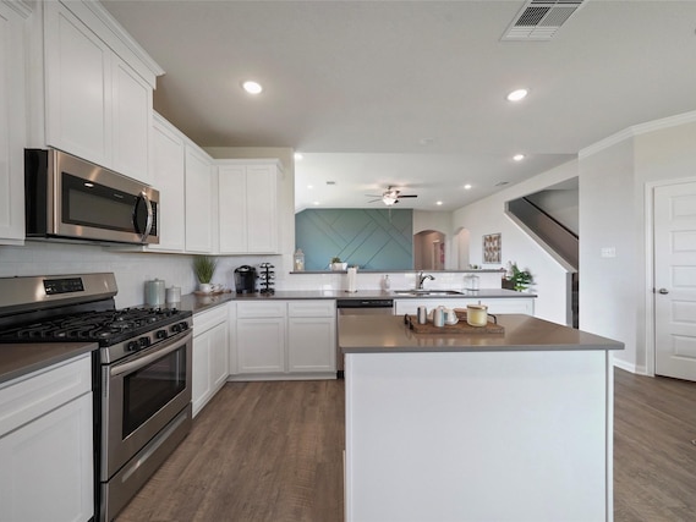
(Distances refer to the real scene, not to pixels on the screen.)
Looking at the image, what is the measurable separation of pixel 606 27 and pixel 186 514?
3577 millimetres

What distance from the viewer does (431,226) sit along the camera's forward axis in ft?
31.5

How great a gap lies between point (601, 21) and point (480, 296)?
2.18 metres

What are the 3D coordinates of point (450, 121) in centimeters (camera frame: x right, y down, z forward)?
(103, -139, 295)

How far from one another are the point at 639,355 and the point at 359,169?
14.4ft

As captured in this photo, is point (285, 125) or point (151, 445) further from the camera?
point (285, 125)

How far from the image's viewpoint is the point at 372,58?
201 cm

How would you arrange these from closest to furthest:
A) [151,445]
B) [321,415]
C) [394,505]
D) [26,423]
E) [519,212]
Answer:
1. [26,423]
2. [394,505]
3. [151,445]
4. [321,415]
5. [519,212]

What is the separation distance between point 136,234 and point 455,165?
4.61 metres

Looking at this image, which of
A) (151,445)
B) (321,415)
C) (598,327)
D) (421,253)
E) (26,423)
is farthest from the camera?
(421,253)

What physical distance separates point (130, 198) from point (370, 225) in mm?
7505

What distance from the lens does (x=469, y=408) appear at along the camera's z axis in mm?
1288

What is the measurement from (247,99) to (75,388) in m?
2.31

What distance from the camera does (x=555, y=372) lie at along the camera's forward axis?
1296 millimetres

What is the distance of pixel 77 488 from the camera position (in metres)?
1.23

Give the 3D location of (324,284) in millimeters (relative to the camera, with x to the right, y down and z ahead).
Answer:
(-288, 289, 3624)

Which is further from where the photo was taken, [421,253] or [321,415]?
[421,253]

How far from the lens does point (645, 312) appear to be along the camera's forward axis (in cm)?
317

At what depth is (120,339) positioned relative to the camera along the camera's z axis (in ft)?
4.52

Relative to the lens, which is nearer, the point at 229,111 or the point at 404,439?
the point at 404,439

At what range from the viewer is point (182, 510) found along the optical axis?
1.47 m

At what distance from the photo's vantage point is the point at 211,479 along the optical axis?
1.67m

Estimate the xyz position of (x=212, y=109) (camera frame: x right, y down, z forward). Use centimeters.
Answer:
(-123, -138, 265)
